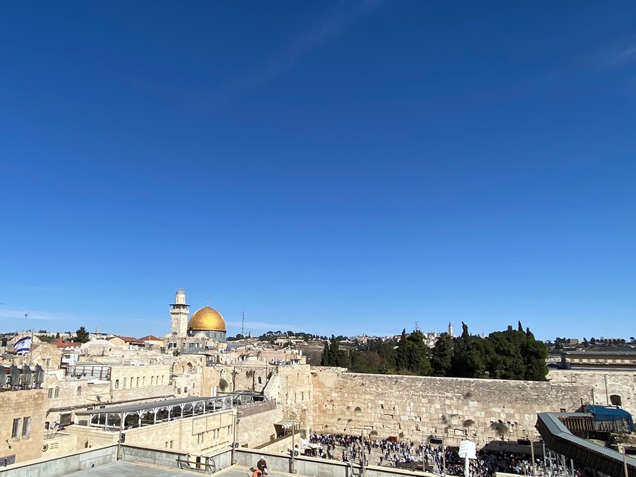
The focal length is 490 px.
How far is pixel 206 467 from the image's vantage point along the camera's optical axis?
14.2 m

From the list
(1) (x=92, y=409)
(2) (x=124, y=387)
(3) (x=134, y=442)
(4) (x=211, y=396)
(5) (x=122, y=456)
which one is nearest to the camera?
(5) (x=122, y=456)

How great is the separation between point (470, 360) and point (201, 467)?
43.5 metres

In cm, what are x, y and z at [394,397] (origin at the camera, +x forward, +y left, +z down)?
(4508, -661, 1460)

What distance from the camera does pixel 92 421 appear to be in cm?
2524

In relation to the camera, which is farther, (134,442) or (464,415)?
(464,415)

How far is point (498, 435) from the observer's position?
138 ft

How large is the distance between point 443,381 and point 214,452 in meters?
31.6

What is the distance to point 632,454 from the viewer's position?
3172 centimetres

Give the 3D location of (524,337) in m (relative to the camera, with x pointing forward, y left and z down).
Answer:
(54.91, -21.11, 10.70)

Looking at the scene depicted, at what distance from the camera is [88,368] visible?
3605cm

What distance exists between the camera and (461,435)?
139 ft

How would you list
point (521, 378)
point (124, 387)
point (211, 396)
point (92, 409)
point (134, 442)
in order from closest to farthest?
point (134, 442) < point (92, 409) < point (124, 387) < point (211, 396) < point (521, 378)

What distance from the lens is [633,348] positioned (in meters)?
81.2

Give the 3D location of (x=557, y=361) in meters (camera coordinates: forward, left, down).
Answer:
(83.30, -36.96, 20.03)

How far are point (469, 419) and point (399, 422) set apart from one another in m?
5.79

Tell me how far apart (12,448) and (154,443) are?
7.12 metres

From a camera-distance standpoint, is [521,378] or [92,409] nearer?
[92,409]

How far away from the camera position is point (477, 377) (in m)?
51.9

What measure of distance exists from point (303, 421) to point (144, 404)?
65.9ft

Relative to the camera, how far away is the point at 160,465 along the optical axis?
14569mm

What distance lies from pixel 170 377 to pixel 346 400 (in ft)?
55.1

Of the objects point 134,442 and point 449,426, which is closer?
point 134,442
